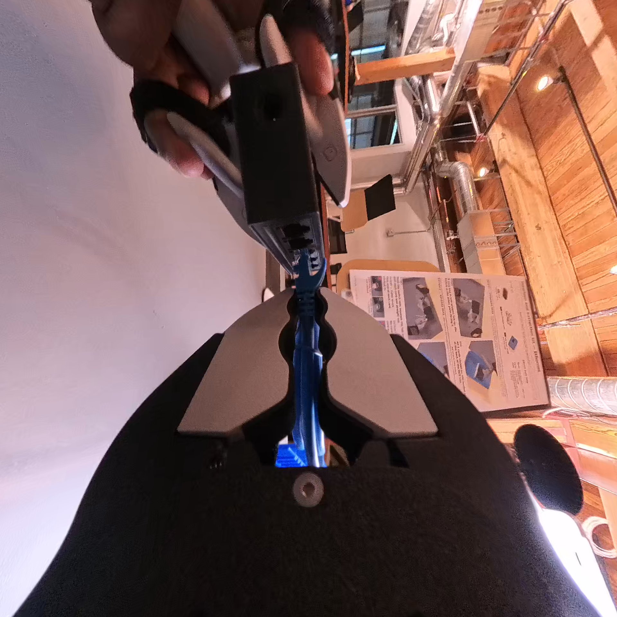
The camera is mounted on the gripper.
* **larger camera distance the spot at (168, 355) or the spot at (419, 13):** spot at (419, 13)
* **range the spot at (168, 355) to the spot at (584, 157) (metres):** 4.02
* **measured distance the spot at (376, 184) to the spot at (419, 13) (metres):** 4.02
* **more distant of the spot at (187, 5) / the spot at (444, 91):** spot at (444, 91)
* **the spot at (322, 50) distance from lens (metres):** 0.11
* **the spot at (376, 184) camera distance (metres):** 2.10
